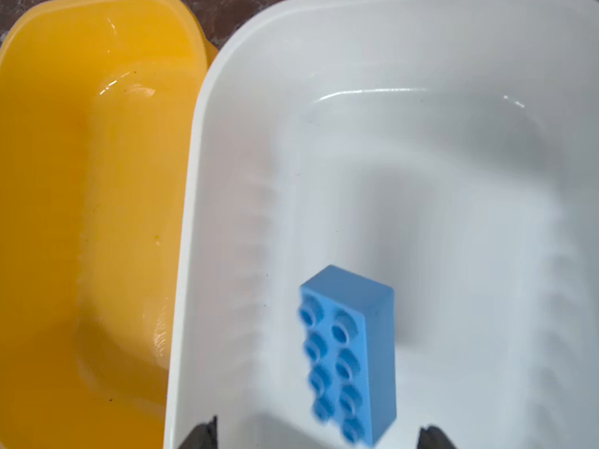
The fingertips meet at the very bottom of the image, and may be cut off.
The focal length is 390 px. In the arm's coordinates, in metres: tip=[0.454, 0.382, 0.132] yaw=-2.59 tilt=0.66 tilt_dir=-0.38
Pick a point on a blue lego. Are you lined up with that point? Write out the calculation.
Blue lego: pixel (345, 311)
Going straight down, the gripper lands at: (372, 367)
Offset right in the picture: about -0.007 m
Offset up in the picture: about 0.022 m
Picture right, in the arm's axes = (cos(yaw), sin(yaw)) = (cos(-2.59), sin(-2.59)) = (-0.852, -0.524)
Picture up, in the arm's axes = (-sin(yaw), cos(yaw)) = (0.524, -0.852)
Move = offset right * picture right + offset up * picture up = -0.007 * (-0.852, -0.524) + 0.022 * (0.524, -0.852) = (0.017, -0.015) m
New position = tip + move = (0.454, 0.382) + (0.017, -0.015) = (0.471, 0.367) m
Length of the move = sqrt(0.017^2 + (-0.015)^2) = 0.023 m
Lined up (within 0.02 m)? 0.023 >= 0.02, so no
